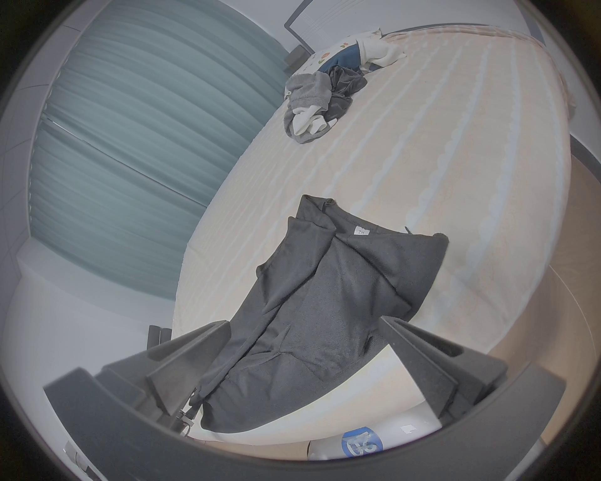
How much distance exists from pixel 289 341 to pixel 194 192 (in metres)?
1.714

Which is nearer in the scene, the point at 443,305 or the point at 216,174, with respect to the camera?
the point at 443,305

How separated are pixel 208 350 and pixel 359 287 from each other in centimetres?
14.5

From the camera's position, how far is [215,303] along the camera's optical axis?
423 mm

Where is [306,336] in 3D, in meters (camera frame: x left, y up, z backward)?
(-0.007, -0.115, -0.180)

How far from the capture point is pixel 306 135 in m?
0.386

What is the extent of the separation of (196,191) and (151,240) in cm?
81.7

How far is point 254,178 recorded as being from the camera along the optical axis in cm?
60.2

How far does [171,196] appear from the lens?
51.85 inches

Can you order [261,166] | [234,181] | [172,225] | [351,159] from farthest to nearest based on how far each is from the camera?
[172,225], [234,181], [261,166], [351,159]

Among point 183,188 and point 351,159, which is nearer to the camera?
point 351,159

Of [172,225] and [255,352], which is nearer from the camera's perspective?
[255,352]

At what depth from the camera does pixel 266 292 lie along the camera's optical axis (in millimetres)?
263

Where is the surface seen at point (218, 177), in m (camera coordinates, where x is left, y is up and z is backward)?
(0.798, 0.623, -1.430)

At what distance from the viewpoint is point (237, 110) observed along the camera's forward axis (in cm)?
114.7

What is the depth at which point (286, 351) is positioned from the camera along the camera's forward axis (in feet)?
0.617

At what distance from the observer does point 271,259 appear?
290 mm

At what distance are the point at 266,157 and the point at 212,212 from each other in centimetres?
63.7

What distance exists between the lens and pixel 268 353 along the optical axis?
0.685ft

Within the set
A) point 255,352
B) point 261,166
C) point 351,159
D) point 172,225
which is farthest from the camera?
point 172,225

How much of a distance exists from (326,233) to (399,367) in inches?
6.89

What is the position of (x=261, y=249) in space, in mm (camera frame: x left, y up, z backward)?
(85, -19, -352)

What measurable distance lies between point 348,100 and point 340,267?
433 mm
